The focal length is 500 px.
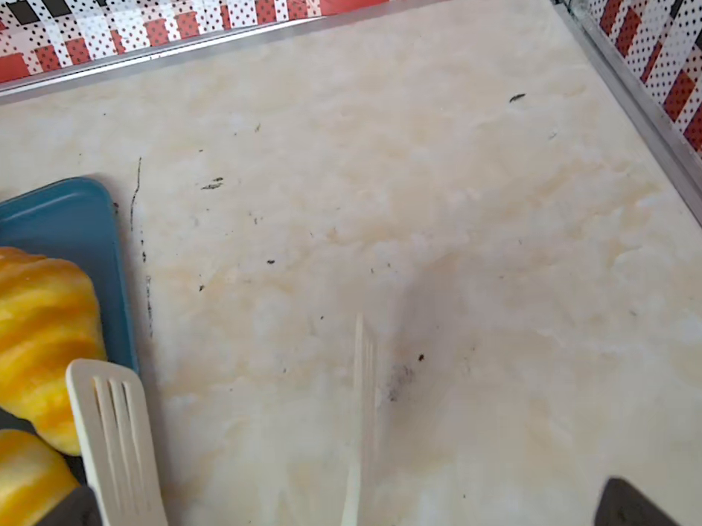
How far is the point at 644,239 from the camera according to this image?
0.304 metres

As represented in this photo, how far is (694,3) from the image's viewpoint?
0.353m

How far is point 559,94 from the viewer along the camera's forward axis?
366mm

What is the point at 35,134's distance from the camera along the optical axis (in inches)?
16.02

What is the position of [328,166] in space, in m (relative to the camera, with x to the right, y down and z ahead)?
(-0.016, -0.066, 0.357)

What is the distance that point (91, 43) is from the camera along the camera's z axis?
469mm

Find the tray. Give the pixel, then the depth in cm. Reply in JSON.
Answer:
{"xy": [51, 215], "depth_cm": 35.6}

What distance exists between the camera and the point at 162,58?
44.1 cm

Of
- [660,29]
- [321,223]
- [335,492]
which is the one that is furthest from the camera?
[660,29]

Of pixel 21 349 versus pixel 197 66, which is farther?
pixel 197 66

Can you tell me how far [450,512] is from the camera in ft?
0.816

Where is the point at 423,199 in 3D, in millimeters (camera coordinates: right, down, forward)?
(49, -41, 336)

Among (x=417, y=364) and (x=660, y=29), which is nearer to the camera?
(x=417, y=364)

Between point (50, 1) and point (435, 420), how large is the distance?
46.9 centimetres

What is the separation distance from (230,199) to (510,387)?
0.215 metres

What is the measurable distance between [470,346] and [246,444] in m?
0.133

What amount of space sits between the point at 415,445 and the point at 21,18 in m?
0.488

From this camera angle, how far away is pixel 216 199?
0.353 m
